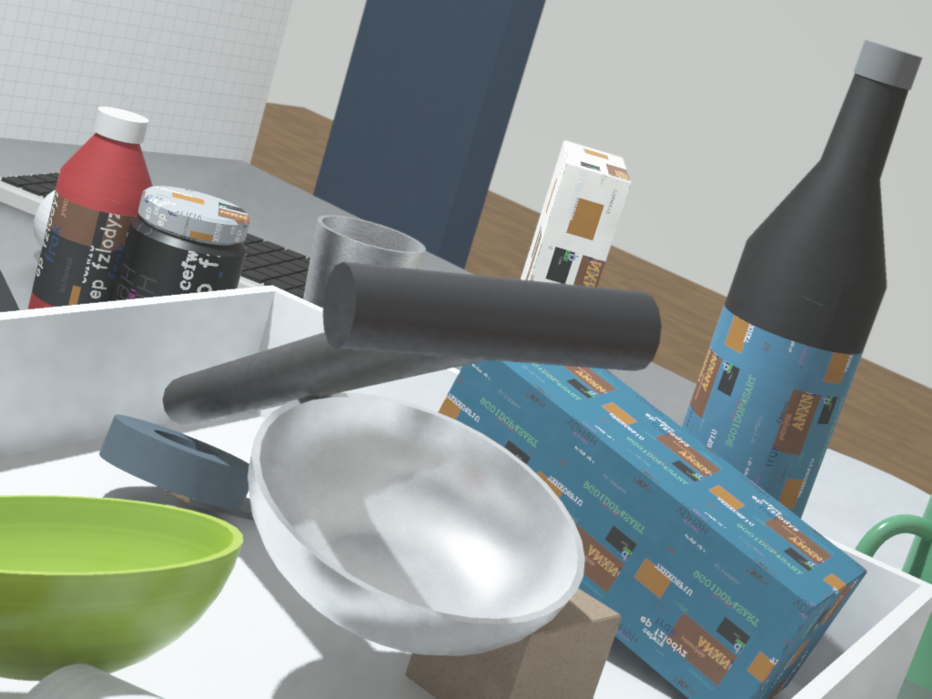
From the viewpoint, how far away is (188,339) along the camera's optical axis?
0.888 metres

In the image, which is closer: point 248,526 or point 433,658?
point 433,658

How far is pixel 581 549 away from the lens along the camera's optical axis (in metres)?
0.661

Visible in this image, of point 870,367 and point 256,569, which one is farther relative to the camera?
point 870,367

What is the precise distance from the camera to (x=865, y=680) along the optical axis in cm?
69.4

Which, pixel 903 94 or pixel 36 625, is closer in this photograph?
pixel 36 625

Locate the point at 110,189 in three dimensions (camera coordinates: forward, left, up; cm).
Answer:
(97.9, 20.7, 9.3)

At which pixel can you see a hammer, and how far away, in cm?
(428, 328), 51.9 cm

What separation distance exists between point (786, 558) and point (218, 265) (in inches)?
14.75

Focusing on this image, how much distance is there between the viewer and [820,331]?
0.845 meters

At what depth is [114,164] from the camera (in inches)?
38.67

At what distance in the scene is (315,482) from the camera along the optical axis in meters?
0.684

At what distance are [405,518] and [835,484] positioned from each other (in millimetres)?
536

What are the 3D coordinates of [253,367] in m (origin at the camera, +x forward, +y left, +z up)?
(0.714, 0.090, -0.008)

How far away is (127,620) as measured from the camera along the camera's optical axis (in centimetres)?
50.1

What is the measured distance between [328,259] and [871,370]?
450.3 cm

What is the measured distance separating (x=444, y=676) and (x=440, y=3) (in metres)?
2.600

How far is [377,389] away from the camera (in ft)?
3.002

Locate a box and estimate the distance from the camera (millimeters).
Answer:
(666, 529), 745 millimeters
